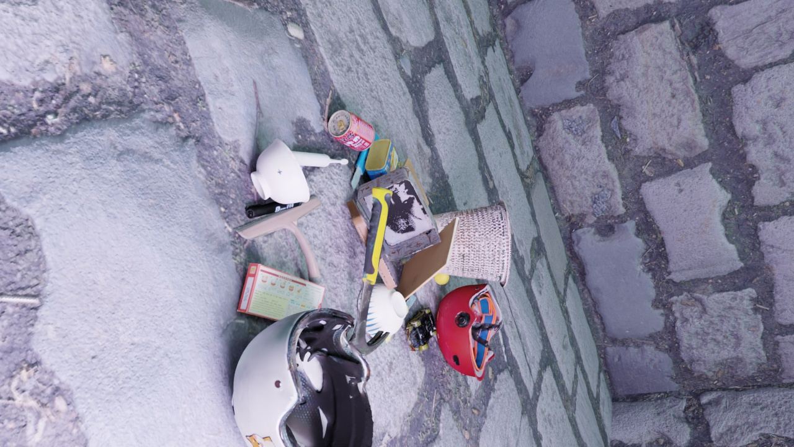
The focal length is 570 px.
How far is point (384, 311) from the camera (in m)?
1.159
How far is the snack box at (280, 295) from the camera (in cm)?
92.6
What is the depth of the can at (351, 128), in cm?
123.1
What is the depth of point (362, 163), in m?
1.296
